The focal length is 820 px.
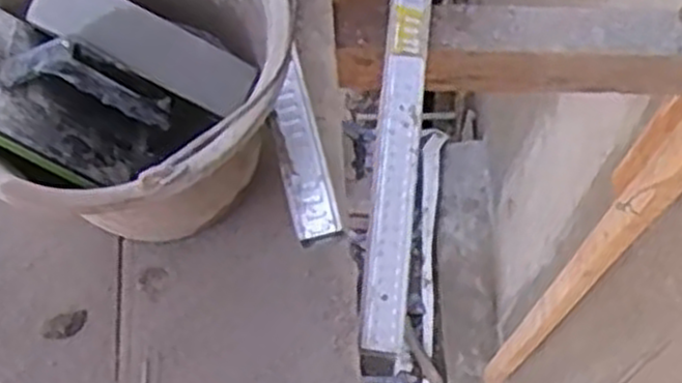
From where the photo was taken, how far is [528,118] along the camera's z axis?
7.033 ft

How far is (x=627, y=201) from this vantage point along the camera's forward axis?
112.7 centimetres

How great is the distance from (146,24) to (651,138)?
0.749 m

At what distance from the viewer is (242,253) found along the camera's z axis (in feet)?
2.258

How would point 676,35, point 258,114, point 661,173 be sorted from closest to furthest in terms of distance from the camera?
point 258,114 → point 676,35 → point 661,173

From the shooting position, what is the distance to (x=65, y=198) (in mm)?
509

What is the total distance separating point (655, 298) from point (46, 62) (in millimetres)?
894

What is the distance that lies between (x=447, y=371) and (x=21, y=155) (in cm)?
194.5

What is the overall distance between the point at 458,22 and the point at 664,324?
567 mm

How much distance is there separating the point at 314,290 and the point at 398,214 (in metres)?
0.104

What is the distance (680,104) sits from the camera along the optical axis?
3.336ft

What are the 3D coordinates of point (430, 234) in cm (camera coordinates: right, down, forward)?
(28.9, 14.2, 263.4)

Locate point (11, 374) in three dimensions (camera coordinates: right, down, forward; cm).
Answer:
(-26.1, 14.6, 64.2)

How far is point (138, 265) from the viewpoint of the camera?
26.70 inches

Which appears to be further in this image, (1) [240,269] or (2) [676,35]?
(2) [676,35]

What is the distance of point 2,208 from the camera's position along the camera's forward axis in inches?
27.65

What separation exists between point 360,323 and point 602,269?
2.748 ft

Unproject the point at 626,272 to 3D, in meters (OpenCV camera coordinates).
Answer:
(0.451, 0.130, 1.279)

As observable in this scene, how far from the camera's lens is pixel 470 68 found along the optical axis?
2.734 feet

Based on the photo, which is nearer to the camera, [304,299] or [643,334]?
[304,299]

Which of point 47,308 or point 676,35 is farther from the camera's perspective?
point 676,35

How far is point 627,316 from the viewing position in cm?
122.9

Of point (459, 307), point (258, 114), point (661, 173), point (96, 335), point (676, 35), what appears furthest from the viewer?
point (459, 307)
